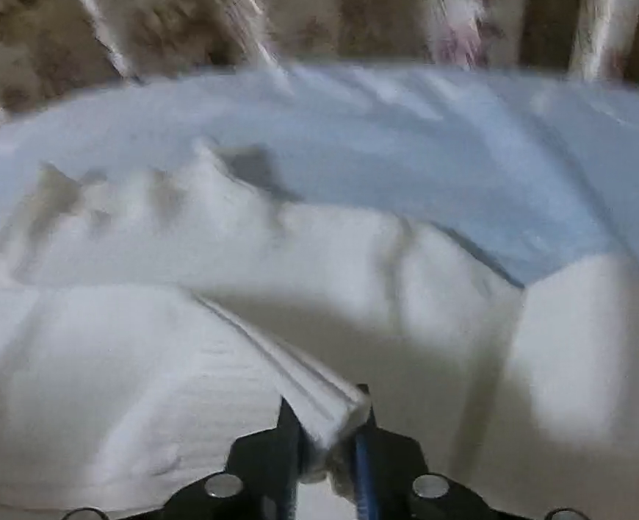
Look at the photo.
### Camera-to-spot at column 577, row 439 range?
12.2 centimetres

### The spot at column 236, row 212 and the spot at column 183, row 89: distance?
15.1 centimetres

### What depth would a depth sensor at the camera report for the spot at column 220, row 212?
22.0 centimetres

### The spot at column 108, row 297 or the spot at column 410, row 337, which one's closer?
the spot at column 410, row 337

### Guess how far the spot at column 183, row 89 is from the lens.
30.9 centimetres

### How far from the camera would you say the spot at column 138, row 176 is?
25.8 centimetres

### i need the depth for the spot at column 236, row 212
21.6 centimetres

